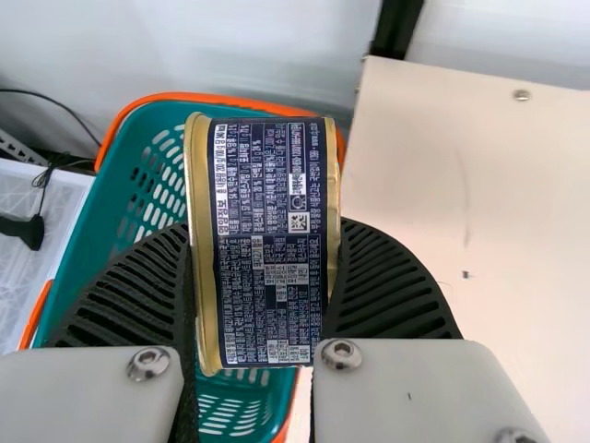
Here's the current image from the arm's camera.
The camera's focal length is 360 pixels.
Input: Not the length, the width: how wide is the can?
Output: 1.9 inches
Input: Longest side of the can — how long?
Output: 3.2 inches
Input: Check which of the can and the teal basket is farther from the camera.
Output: the teal basket
